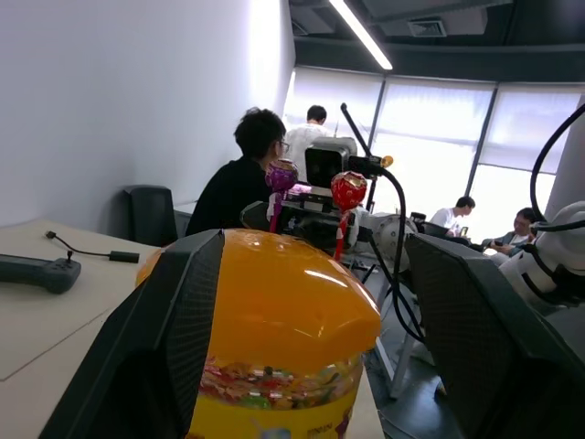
| lens-to-spot at pixel (375, 327) distance | 7.7 in. |
| real distance the spot at pixel (444, 279) to the spot at pixel (212, 253) | 2.2 in. |
| farther item, the spot at pixel (444, 279) vs the spot at pixel (361, 290) | The spot at pixel (361, 290). |
| the spot at pixel (212, 253) vs the spot at pixel (175, 415) farther | The spot at pixel (212, 253). |
